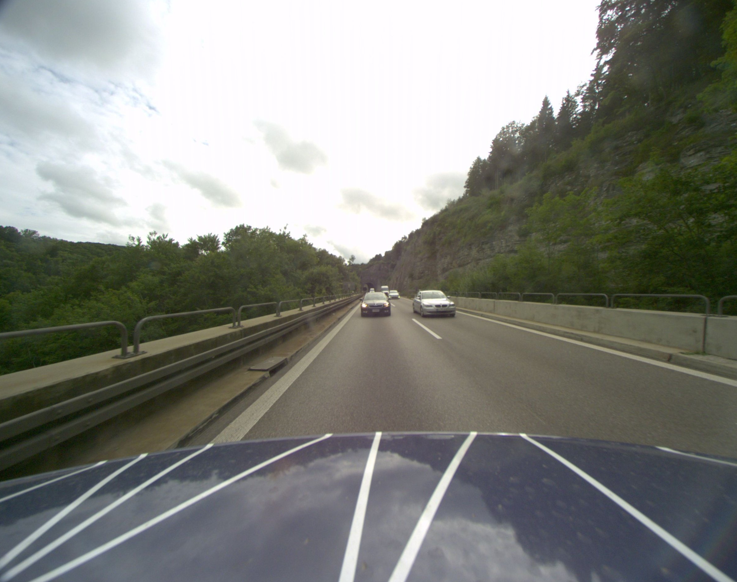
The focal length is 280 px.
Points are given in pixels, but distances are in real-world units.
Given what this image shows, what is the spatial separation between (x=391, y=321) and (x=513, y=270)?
53.0 ft

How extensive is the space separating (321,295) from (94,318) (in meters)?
23.9

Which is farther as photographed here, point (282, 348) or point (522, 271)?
point (522, 271)

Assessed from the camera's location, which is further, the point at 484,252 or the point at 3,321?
the point at 484,252

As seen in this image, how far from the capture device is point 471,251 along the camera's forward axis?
188ft

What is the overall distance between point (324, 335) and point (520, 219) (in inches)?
1942

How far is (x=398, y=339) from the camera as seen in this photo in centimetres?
927

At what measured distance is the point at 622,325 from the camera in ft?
22.5

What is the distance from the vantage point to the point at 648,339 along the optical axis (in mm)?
6188

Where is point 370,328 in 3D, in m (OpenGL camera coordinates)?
(0.12, -1.63, -12.06)

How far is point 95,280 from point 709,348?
51301mm

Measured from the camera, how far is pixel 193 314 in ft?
95.7

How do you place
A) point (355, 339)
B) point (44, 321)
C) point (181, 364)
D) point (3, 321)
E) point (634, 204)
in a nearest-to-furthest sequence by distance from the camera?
point (181, 364)
point (355, 339)
point (634, 204)
point (44, 321)
point (3, 321)

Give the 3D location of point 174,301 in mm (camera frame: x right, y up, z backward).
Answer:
(-19300, -1081, -29023)

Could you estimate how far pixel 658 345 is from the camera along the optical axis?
5.96 m

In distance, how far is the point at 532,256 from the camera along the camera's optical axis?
22702 mm

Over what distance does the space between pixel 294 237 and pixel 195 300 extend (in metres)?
40.3

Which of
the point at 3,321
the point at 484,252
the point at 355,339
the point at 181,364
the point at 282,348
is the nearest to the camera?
the point at 181,364

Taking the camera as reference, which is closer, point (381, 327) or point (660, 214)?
point (381, 327)

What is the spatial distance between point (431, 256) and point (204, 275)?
191 feet

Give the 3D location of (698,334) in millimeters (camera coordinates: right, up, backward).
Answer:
(6430, -855, -5185)

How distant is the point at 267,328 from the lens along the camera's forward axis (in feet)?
22.2

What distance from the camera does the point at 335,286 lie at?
49.2m
